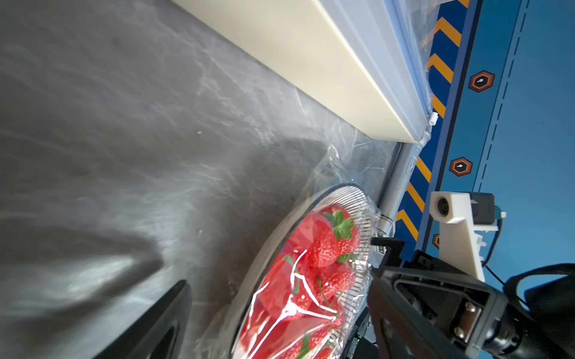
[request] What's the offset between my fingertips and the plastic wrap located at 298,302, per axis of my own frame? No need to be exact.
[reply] Right: 1 cm; down: 5 cm; forward: 2 cm
